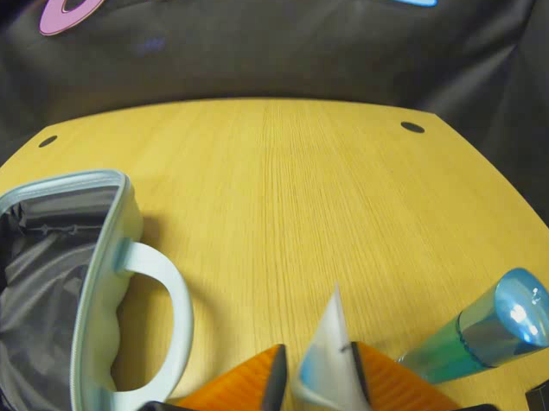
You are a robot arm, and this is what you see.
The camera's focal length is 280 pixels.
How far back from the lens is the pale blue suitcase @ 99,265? 150 millimeters
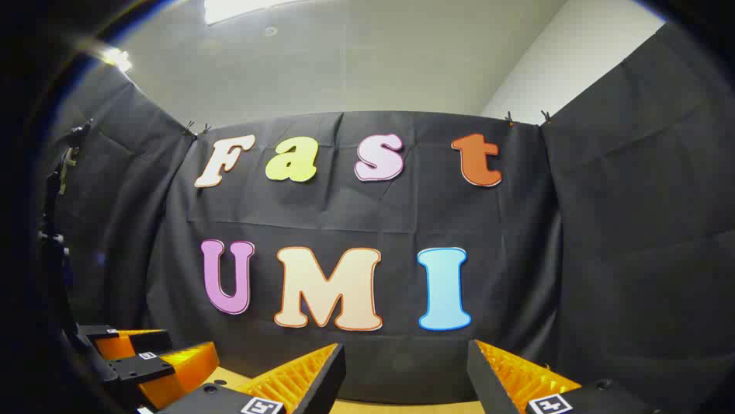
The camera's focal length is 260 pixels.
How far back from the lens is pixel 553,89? 1049 millimeters
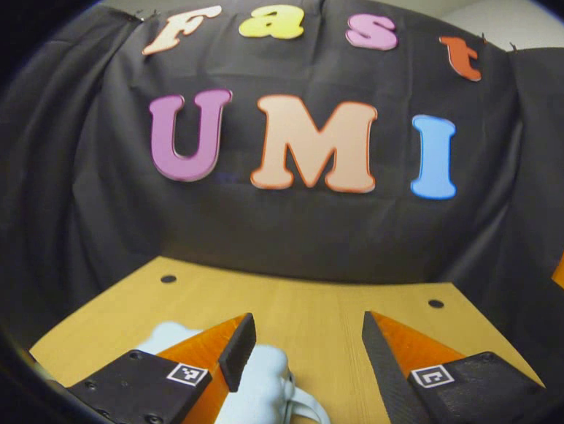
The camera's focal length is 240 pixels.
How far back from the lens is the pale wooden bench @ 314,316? 513 millimeters
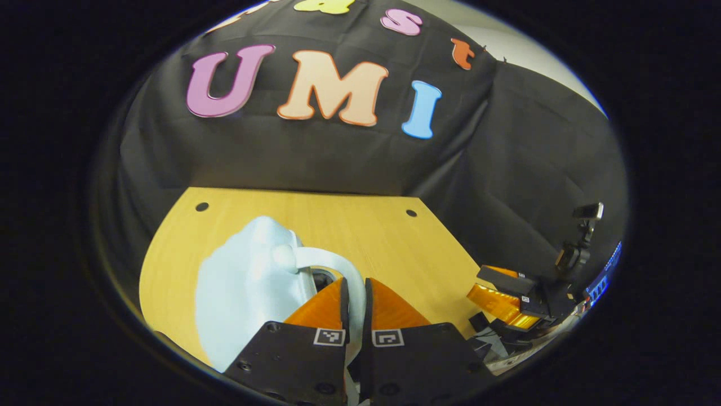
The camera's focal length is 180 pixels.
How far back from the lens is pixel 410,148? 687 millimeters
